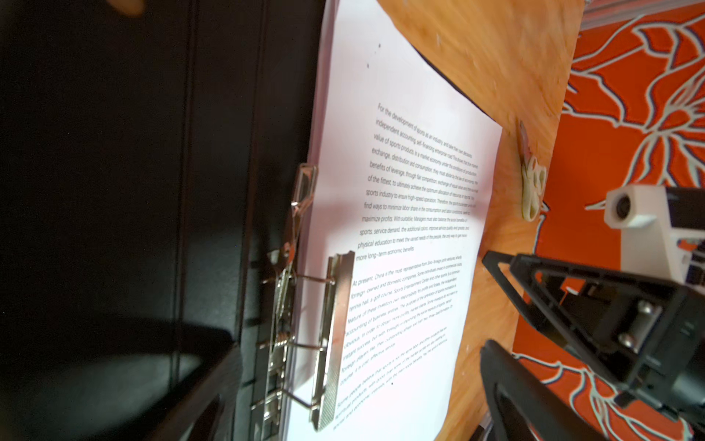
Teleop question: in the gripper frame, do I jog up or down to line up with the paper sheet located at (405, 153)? up
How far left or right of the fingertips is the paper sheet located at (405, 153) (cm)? right by 3.2 centimeters
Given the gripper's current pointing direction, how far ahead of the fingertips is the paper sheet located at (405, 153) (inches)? approximately 3.4 inches
